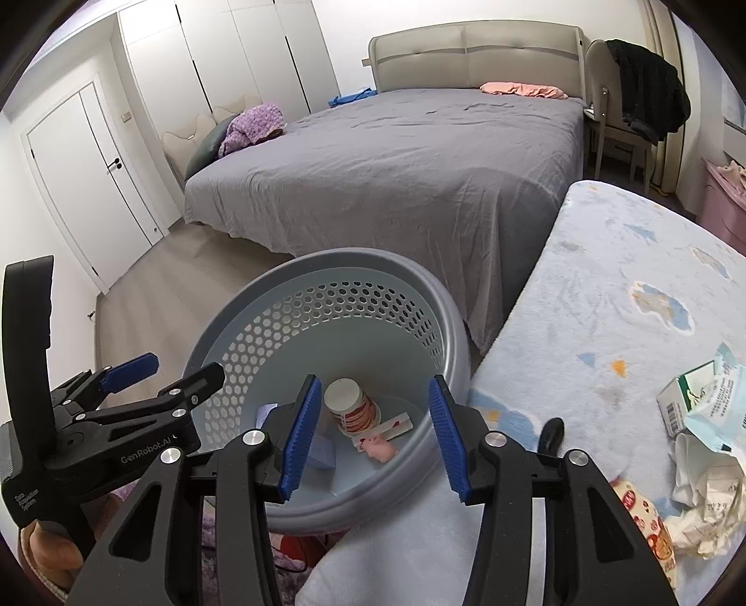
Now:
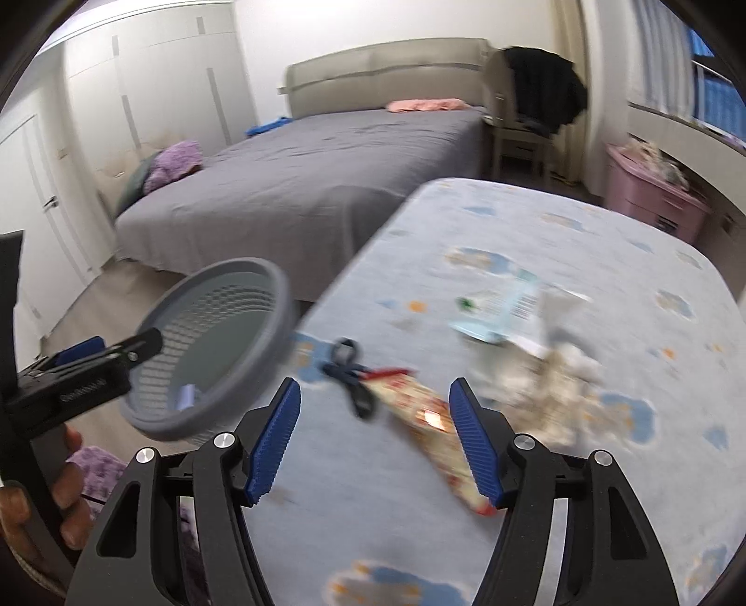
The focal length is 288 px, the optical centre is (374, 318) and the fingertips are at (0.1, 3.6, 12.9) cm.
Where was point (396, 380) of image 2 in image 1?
[624, 494]
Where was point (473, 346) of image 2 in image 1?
[681, 438]
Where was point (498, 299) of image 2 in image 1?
[724, 394]
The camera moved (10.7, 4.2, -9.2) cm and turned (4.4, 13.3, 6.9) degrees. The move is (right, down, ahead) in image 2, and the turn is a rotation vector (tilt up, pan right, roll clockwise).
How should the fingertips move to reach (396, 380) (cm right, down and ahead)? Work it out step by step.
Same point in image 1: (624, 494)
Lens distortion: too large to triangulate
Depth by eye ≈ 19.8 cm
Right of the camera = (x - centre x) * depth / focal length = (396 - 374) * 19.8 / 288 = 1.5 cm
Down from the camera = (y - centre y) * depth / focal length = (380 - 318) * 19.8 / 288 = 4.3 cm
Offset = (right, down, depth) - fingertips = (1.5, 4.3, 19.8) - (0.1, 3.6, 12.9) = (1.4, 0.7, 6.9) cm
Between the fingers? no
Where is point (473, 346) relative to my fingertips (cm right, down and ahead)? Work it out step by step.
Same point in image 1: (681, 438)
Lens distortion: too large to triangulate
Depth by eye ≈ 22.0 cm
Right of the camera ≈ 7.9 cm
Down from the camera ≈ 2.2 cm
Offset = (right, down, depth) - fingertips = (7.9, 2.2, 22.0) - (0.1, 3.6, 12.9) = (7.8, -1.4, 9.1) cm
Between the fingers? no
